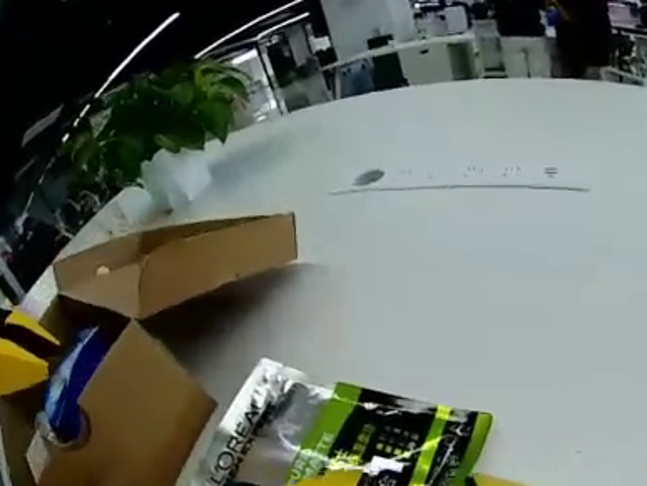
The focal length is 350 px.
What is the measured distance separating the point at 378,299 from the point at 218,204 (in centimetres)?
42.7

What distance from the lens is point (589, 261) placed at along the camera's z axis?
0.200 m

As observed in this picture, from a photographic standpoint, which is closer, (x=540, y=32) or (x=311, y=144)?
(x=311, y=144)

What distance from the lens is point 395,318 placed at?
230 millimetres

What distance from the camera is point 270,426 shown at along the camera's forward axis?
191 mm

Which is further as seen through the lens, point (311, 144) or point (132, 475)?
point (311, 144)

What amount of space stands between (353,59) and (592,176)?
3651 millimetres

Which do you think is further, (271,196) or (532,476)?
(271,196)

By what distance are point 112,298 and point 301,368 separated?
0.491ft

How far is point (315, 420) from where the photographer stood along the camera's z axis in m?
0.183

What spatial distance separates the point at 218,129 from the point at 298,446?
0.637 m

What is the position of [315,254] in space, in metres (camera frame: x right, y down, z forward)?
(-0.008, 0.011, 0.334)

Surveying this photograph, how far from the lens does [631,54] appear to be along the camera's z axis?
1.432 metres

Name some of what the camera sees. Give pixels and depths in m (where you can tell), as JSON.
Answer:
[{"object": "shoe box", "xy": [112, 430]}, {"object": "pouch", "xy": [395, 446], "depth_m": 0.150}]

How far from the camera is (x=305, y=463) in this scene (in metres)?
0.162

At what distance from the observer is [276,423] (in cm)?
19.1

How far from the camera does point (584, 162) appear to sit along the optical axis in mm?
311

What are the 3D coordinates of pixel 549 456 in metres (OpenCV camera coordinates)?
(0.101, 0.098, 0.116)
